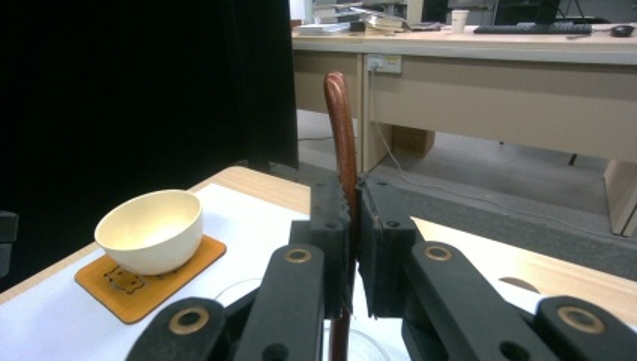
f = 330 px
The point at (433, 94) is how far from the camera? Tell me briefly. 1.51 m from the camera.
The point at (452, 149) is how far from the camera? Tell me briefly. 2.16 m from the camera.
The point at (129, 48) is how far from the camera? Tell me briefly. 1.09 m from the camera.
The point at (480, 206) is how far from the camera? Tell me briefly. 1.60 m from the camera.
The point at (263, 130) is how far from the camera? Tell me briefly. 1.67 m from the camera.
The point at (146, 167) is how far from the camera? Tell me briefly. 1.24 m from the camera.
